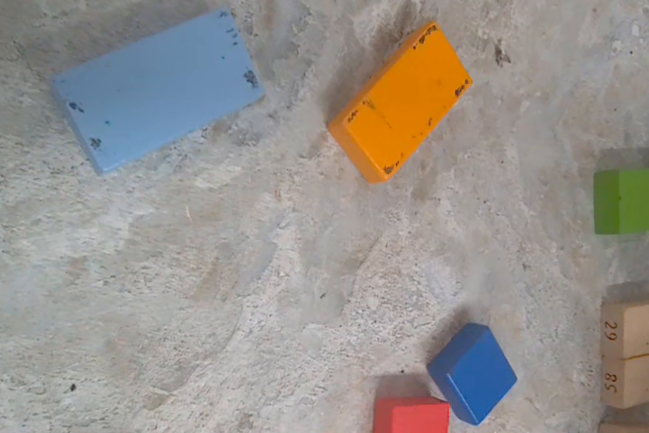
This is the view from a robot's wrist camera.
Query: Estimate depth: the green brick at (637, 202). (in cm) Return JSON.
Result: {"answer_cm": 30.3}
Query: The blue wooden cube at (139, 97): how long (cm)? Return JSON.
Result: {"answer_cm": 6.1}
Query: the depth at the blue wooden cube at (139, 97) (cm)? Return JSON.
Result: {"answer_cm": 18.9}
